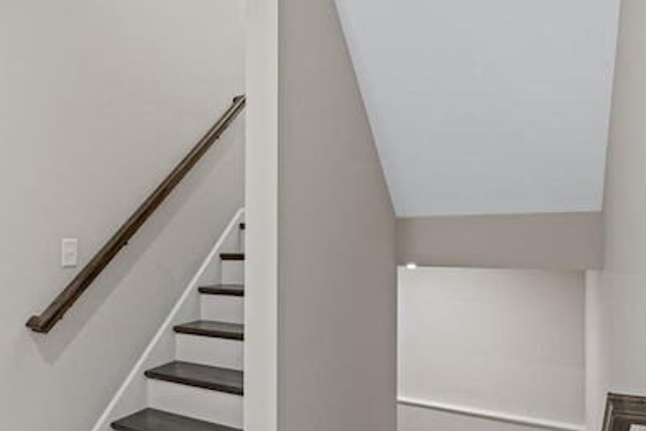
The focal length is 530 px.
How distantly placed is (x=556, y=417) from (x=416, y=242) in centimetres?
222

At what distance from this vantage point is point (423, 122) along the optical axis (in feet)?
8.08

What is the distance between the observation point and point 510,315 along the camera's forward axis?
14.2 feet

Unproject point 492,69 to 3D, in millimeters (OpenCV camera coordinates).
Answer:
(653, -569, 2201)

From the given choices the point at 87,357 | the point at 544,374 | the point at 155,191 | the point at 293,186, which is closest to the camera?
the point at 293,186

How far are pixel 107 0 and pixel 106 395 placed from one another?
5.75 feet

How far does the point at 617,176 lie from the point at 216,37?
2296mm

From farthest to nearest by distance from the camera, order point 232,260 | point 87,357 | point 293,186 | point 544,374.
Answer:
point 544,374 > point 232,260 > point 87,357 > point 293,186

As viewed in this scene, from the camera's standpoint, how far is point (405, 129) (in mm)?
2519

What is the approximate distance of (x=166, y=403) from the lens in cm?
240

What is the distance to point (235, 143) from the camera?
134 inches

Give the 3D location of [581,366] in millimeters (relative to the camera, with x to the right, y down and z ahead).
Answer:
(1876, 1115, 4117)

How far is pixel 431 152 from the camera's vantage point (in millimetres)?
2566

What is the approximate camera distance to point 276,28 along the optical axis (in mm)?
1668

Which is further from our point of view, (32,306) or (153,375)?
(153,375)

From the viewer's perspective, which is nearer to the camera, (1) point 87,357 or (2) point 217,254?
(1) point 87,357

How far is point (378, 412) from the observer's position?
2705mm

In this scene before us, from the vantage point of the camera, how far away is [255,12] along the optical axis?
5.57 ft

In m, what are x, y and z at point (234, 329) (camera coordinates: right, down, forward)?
(-0.46, 0.59, 2.66)

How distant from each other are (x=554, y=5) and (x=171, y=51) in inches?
70.7

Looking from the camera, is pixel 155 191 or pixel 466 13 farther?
pixel 155 191

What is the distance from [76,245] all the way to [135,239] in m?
0.37

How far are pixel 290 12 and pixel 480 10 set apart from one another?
0.74 m
